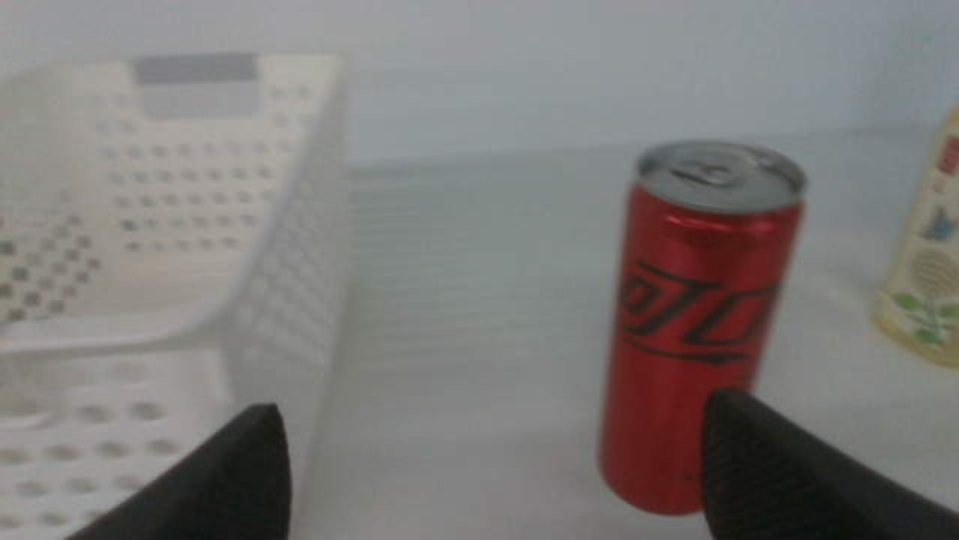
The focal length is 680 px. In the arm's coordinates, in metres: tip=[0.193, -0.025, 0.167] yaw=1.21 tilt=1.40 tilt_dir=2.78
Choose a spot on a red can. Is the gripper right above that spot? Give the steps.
Red can: at (700, 324)
Where the gripper would land: below the picture
Error right in the picture ≈ 0.070 m
Error up in the picture ≈ 0.098 m
Picture right, in the arm's axes = (cos(yaw), sin(yaw)) = (cos(1.21), sin(1.21)) = (0.353, 0.936)
Picture up, in the arm's axes = (-sin(yaw), cos(yaw)) = (-0.936, 0.353)
Move = error right × picture right + error up × picture up = 0.070 × (0.353, 0.936) + 0.098 × (-0.936, 0.353) = (-0.067, 0.100) m
Goal = tip + move = (0.193, -0.025) + (-0.067, 0.100) = (0.126, 0.075) m
Distance to move = √((-0.067)² + 0.100²) = 0.120 m
Lined up (within 0.02 m)? 0.120 ≥ 0.02, so no
